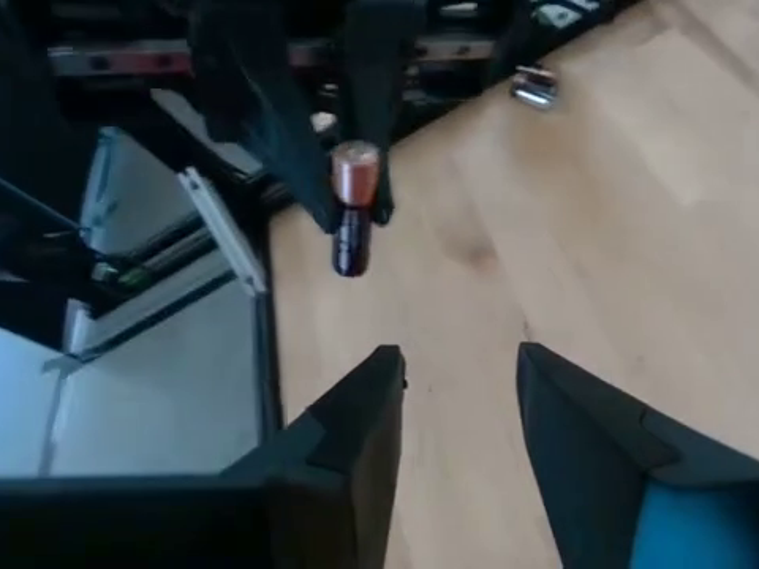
| horizontal and vertical end effector correction for the black-and-copper battery at (356, 155) | left by 2.8 cm, up by 3.7 cm |
| approach-axis distance from the fingertips to the black-and-copper battery at (356, 155) | 7.0 cm |
